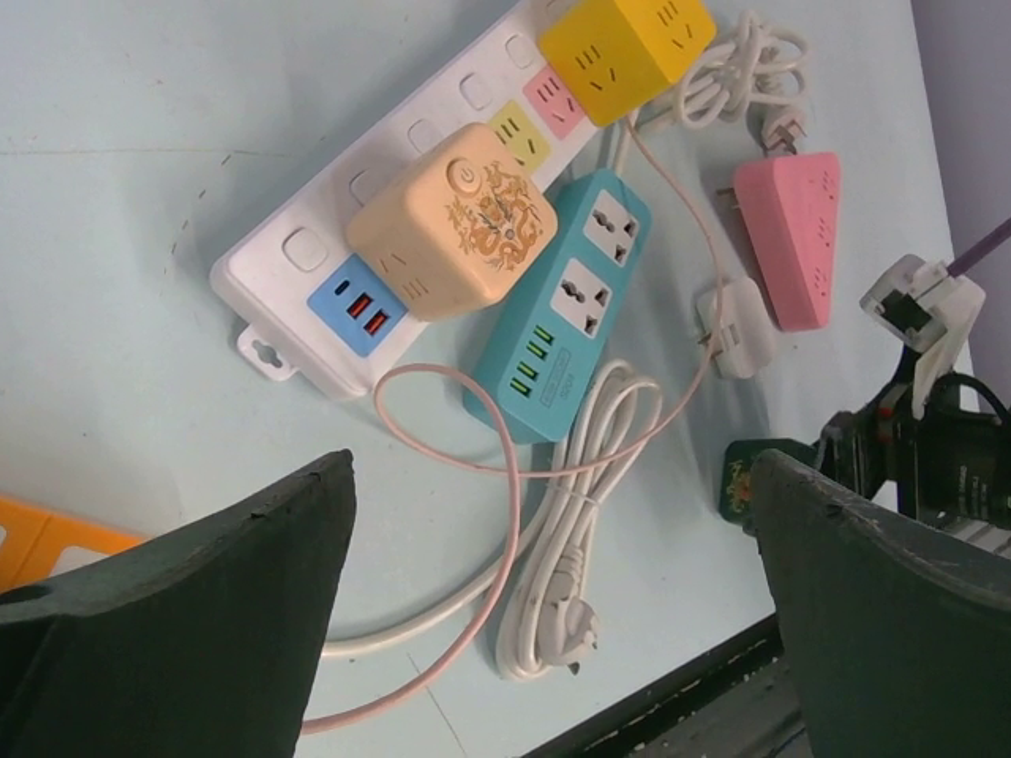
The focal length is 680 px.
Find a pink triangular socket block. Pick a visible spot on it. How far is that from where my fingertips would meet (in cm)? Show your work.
Where the fingertips would meet: pixel (550, 467), depth ≈ 14.9 cm
Pink triangular socket block: pixel (787, 188), depth ≈ 46.8 cm
Forward = object depth − fingertip depth = 46.8 − 14.9 = 31.9 cm
Right of the fingertips ≈ 16.0 cm
Down from the fingertips ≈ -15.1 cm
Total distance = √(forward² + right² + down²) = √(31.9² + 16.0² + (-15.1)²) = 38.8 cm
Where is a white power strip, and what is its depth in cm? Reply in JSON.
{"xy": [495, 87], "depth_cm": 34.4}
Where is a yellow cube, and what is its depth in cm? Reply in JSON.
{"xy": [624, 46], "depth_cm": 33.6}
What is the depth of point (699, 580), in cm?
44.4
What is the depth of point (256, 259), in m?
0.264
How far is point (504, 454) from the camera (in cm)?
36.0
